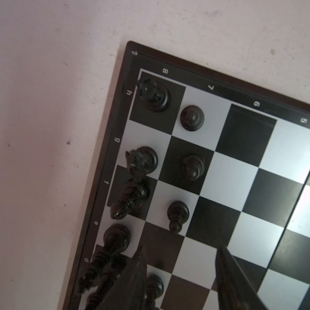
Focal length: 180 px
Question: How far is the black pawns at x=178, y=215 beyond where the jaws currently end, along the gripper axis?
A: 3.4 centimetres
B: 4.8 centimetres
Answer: A

